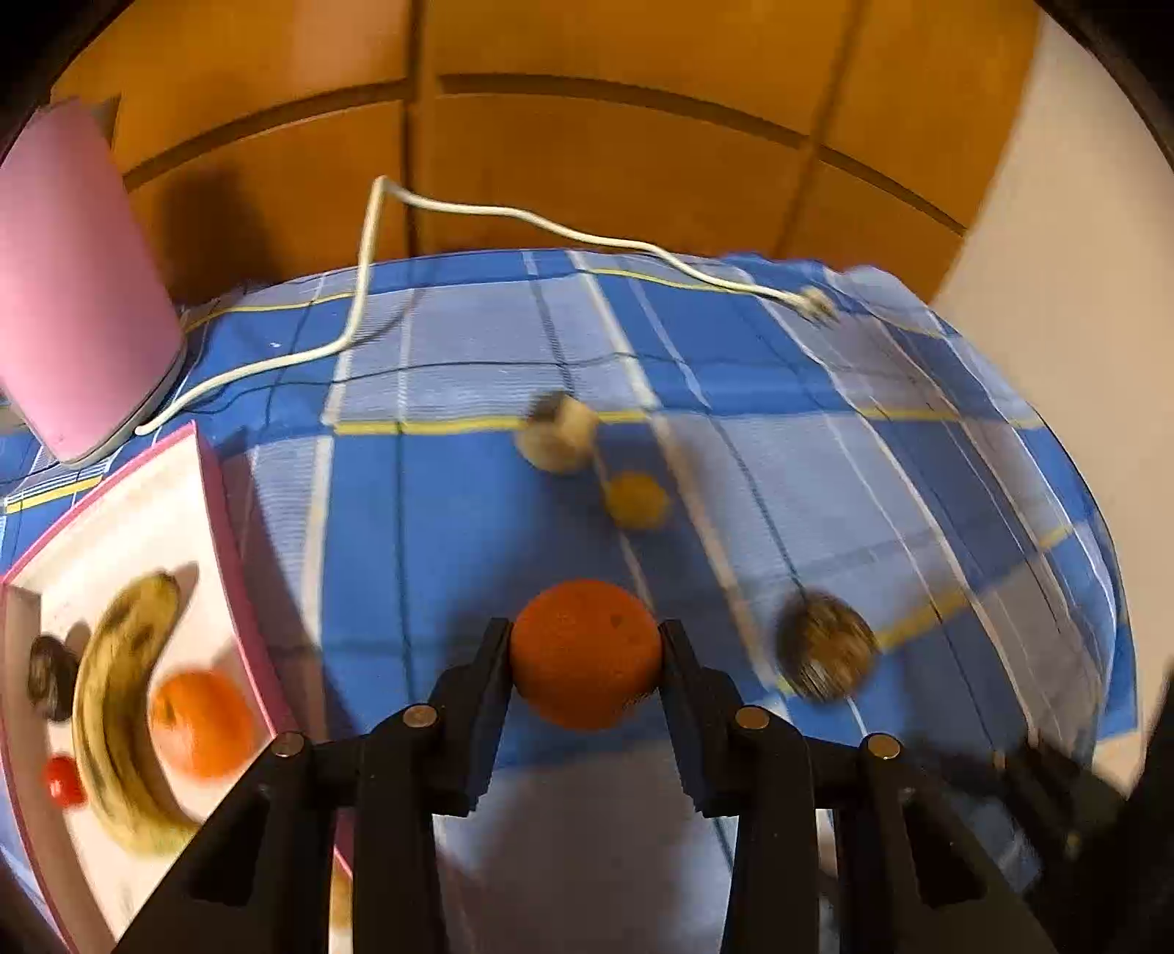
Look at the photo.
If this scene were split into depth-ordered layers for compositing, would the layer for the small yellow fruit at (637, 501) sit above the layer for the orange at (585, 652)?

no

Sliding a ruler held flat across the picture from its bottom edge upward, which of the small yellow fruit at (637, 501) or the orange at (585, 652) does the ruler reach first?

the orange

